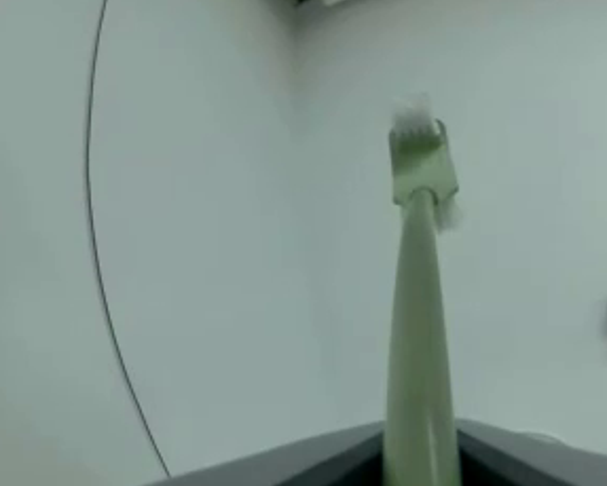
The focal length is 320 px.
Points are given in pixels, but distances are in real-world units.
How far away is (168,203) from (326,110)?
765 millimetres

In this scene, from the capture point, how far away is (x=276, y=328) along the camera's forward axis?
0.971 m

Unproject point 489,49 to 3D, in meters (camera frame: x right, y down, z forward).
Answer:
(0.611, -0.723, 0.922)

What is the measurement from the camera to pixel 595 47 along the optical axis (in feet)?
2.330

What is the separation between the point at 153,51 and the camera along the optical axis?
76.1cm

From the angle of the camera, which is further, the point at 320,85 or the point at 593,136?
the point at 320,85

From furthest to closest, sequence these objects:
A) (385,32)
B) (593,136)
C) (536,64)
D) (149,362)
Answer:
(385,32), (536,64), (593,136), (149,362)

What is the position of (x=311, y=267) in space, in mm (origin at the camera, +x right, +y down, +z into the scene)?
(30, 91, 1217)

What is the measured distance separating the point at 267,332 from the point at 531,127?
1.050m

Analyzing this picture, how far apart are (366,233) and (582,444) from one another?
3.373 ft

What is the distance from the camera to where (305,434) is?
0.936m

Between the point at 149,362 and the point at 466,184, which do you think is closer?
the point at 149,362

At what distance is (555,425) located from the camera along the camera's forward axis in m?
0.674

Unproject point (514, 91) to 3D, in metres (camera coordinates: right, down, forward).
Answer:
(0.667, -0.535, 0.859)

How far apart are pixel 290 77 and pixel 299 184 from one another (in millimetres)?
482

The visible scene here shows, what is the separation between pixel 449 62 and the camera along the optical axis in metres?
0.999

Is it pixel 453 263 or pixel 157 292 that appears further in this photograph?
pixel 453 263

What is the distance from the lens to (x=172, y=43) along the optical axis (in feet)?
2.675

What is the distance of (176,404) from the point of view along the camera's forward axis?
2.106ft

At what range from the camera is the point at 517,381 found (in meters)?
0.763

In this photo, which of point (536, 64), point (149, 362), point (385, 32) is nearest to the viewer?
point (149, 362)

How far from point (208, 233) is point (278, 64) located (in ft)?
2.641

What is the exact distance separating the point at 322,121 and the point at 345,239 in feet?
1.609
